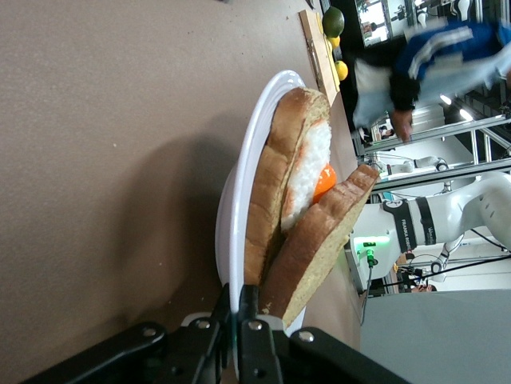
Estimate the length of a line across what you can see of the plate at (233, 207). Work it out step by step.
Actual size ≈ 12.7 cm
Opposite edges: (221, 281), (283, 71)
Size in pixels = √((283 − 221)² + (281 − 71)²) = 219 px
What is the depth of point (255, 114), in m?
0.16
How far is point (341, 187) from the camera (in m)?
0.20
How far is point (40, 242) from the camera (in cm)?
11.2
